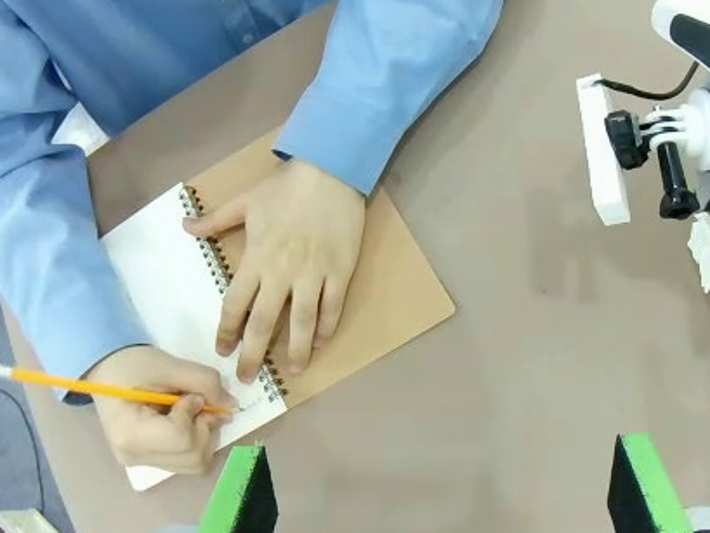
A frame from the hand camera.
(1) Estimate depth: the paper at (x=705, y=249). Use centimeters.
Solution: Close to 38.5 cm.
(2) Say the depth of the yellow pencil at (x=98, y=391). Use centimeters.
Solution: 39.1 cm from the camera.
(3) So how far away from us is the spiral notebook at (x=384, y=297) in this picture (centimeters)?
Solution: It's 44.8 cm away.
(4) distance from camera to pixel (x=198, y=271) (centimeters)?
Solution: Its depth is about 48.8 cm.
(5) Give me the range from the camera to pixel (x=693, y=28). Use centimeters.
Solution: Close to 22.2 cm.
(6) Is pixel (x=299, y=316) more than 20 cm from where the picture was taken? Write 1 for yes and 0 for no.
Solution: 1
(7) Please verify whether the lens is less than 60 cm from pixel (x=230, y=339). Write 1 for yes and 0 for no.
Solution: 1
